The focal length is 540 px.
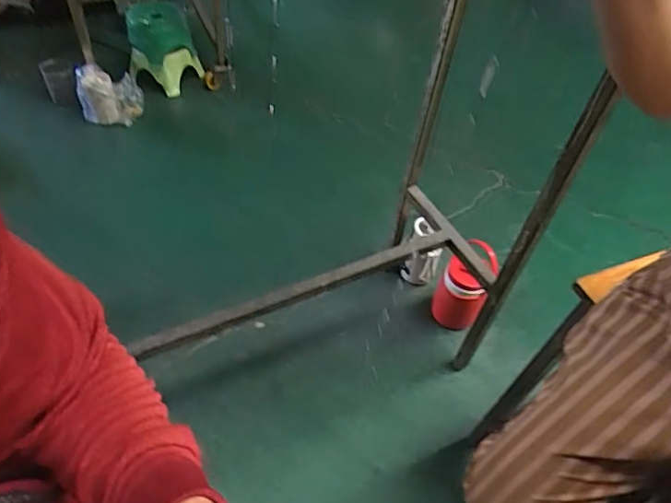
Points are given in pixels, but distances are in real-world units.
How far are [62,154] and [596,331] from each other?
1691 millimetres

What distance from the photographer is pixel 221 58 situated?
162.9 centimetres

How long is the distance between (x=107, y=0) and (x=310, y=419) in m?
1.462

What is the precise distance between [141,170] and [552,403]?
58.19 inches

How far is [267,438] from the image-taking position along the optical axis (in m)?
1.264

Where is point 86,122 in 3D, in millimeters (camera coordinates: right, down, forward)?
(-778, -404, 1677)

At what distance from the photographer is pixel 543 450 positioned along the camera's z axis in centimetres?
68.3

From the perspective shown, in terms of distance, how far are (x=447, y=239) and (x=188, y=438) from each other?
102.4 cm

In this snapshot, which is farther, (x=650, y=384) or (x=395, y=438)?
(x=395, y=438)

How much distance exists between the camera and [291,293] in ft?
3.559

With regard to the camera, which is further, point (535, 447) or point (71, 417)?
point (535, 447)

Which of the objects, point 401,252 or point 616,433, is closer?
point 616,433

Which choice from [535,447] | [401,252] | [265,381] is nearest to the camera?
[535,447]

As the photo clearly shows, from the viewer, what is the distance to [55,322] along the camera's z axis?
315mm

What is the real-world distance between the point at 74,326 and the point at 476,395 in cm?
121.8

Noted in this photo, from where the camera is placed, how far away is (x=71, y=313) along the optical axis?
1.082 ft

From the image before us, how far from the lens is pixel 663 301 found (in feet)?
2.104

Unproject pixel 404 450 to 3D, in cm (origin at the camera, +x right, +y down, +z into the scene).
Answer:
(16.1, 46.5, 125.6)

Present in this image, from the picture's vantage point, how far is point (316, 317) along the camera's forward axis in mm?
1569

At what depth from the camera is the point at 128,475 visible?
0.297m

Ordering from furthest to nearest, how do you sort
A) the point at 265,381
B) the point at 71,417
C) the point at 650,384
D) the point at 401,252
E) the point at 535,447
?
the point at 265,381 > the point at 401,252 > the point at 535,447 > the point at 650,384 > the point at 71,417

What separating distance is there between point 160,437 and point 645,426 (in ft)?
1.824

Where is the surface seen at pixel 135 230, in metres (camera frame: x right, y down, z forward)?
(-0.701, -0.072, 1.879)
